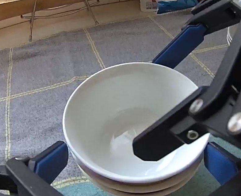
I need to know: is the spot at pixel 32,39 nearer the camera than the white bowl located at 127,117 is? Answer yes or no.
no
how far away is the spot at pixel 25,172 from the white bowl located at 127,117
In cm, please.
11.3
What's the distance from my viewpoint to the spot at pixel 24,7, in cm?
40.5
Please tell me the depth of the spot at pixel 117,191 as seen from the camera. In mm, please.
133
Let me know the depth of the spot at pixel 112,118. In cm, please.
18.8
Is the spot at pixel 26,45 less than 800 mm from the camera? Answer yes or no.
yes
